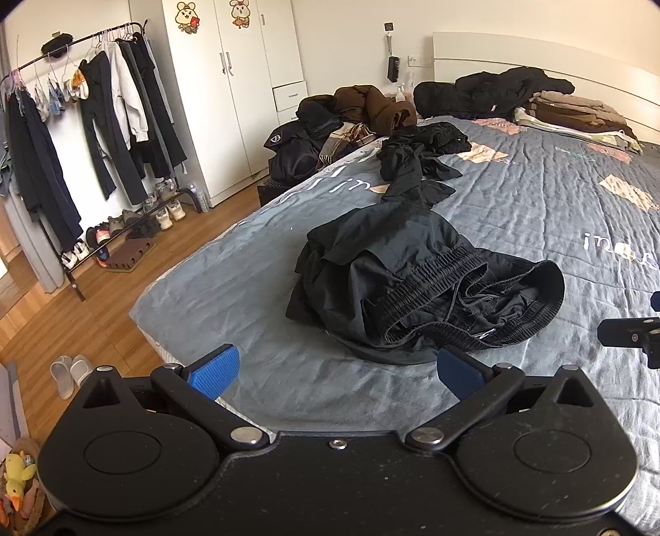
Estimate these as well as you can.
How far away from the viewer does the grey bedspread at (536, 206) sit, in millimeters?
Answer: 552
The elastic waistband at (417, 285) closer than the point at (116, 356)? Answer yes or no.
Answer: yes
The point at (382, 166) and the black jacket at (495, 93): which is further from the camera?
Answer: black jacket at (495, 93)
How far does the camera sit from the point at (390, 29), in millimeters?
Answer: 1582
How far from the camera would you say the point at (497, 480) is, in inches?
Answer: 1.6
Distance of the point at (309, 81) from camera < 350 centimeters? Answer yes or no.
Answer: yes
